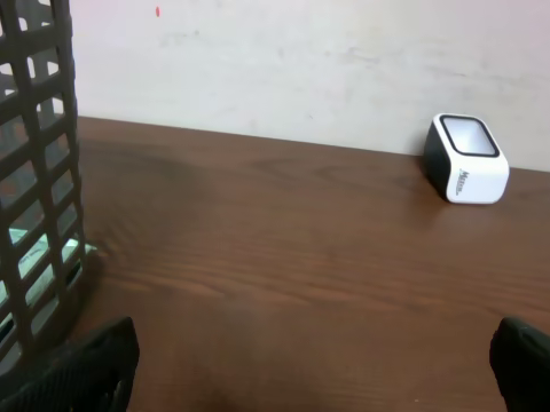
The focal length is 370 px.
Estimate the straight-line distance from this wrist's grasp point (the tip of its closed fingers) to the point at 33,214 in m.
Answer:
0.189

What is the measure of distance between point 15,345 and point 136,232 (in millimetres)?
171

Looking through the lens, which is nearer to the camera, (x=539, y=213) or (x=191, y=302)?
(x=191, y=302)

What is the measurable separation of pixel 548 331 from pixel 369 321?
165 mm

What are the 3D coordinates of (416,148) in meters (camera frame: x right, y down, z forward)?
(0.232, -0.095, 0.589)

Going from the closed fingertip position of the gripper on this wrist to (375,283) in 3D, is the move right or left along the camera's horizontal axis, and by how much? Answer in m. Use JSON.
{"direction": "right", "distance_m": 0.085}

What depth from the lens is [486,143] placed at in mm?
484

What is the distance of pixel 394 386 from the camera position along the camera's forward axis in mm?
255

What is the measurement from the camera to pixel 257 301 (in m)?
0.314

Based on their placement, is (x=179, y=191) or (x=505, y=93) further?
(x=505, y=93)

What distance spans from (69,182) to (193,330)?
5.25 inches

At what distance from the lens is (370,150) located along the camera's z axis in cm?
59.6

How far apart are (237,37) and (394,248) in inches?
14.18

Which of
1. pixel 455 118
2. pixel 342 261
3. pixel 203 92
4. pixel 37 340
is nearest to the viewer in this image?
pixel 37 340

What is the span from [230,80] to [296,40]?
0.111 meters

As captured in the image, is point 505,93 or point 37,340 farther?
point 505,93

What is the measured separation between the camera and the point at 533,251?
1.323ft

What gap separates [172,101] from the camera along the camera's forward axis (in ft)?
1.905

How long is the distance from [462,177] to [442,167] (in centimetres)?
3.2

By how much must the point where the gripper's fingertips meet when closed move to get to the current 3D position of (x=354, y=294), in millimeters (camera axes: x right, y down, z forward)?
(63, 45, 232)

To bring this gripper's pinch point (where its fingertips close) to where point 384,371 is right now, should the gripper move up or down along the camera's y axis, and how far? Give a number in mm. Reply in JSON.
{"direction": "down", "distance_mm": 88}

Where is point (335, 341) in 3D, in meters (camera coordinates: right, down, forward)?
(0.047, 0.105, 0.285)

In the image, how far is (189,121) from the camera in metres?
0.595

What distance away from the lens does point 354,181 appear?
50.2 centimetres

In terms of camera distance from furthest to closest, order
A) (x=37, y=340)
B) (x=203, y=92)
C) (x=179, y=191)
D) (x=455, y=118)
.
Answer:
(x=203, y=92) → (x=455, y=118) → (x=179, y=191) → (x=37, y=340)

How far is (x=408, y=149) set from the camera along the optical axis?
23.28 inches

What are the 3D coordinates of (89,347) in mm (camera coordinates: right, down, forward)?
(-38, 29, 80)
